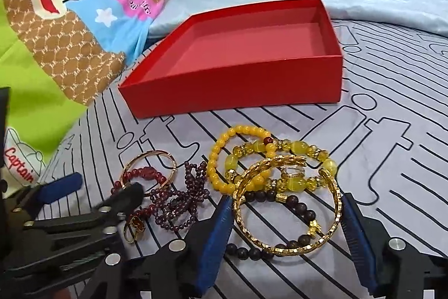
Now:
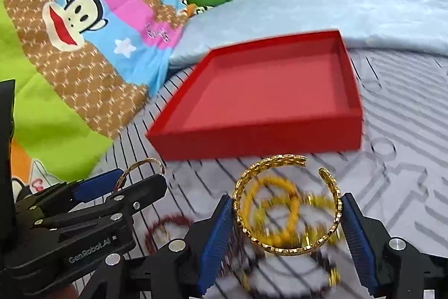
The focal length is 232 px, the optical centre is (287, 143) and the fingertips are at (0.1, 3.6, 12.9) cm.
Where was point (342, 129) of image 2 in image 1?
[321, 75]
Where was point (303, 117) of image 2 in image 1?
[281, 59]
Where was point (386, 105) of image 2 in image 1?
[367, 66]
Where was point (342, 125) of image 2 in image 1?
[322, 70]
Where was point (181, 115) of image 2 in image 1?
[158, 71]
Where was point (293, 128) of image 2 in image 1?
[271, 71]
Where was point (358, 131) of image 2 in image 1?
[338, 81]
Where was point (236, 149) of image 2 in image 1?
[210, 100]
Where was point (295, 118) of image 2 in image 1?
[273, 60]
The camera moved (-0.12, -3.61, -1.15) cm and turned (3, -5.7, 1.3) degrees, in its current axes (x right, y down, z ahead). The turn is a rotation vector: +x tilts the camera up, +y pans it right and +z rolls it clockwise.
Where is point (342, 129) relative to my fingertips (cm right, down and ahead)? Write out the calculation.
Match in image 1: (321, 75)
Lens distortion: small
With the camera's turn undone = (321, 75) rotated by (-3, 5.7, -1.3) degrees = (343, 86)
Disparity in y = 86 - 129 = -43 px
Pixels from centre = 86 - 143 = -57 px
Depth = (focal length * move down - pixels from centre * move ahead) / disparity = (232 * (-3.61) - (-57) * (-1.15)) / (-43) = (-837.52 - 65.55) / (-43) = -903.07 / (-43) = 21.0 cm
Right of the camera = (x - centre x) * depth / focal length = (342 - 287) * 21.0 / 232 = 5.0 cm
Down from the camera = (y - centre y) * depth / focal length = (129 - 143) * 21.0 / 232 = -1.3 cm
Offset = (right, down, depth) - fingertips = (5.0, -1.3, 21.0) - (0.1, 3.6, 12.9) = (4.9, -4.9, 8.1) cm
Between the fingers? no
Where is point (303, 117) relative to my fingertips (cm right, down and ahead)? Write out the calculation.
Match in image 1: (281, 59)
Lens distortion: too large to triangulate
Estimated depth: about 20.6 cm
Right of the camera = (x - centre x) * depth / focal length = (303 - 287) * 20.6 / 232 = 1.4 cm
Down from the camera = (y - centre y) * depth / focal length = (117 - 143) * 20.6 / 232 = -2.3 cm
Offset = (right, down, depth) - fingertips = (1.4, -2.3, 20.6) - (0.1, 3.6, 12.9) = (1.3, -5.9, 7.7) cm
Between the fingers? no
